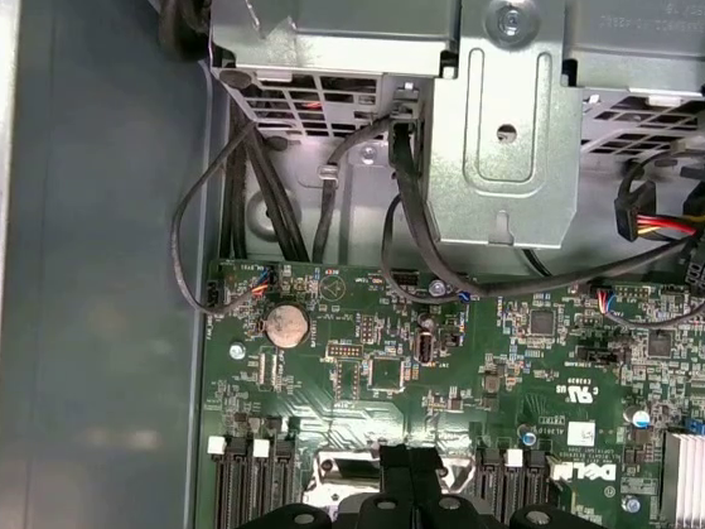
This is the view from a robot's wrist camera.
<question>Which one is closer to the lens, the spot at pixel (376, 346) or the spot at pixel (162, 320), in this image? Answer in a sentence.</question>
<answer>The spot at pixel (162, 320) is closest.</answer>
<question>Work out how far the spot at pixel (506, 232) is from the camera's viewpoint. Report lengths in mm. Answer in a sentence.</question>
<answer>It's roughly 158 mm from the lens.</answer>
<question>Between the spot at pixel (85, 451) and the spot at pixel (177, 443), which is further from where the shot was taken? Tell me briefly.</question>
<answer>Looks like the spot at pixel (177, 443).</answer>
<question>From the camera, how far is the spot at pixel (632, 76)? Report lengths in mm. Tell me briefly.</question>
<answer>Roughly 159 mm from the viewpoint.</answer>
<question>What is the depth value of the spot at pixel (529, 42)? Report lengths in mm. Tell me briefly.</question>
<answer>Roughly 157 mm from the viewpoint.</answer>
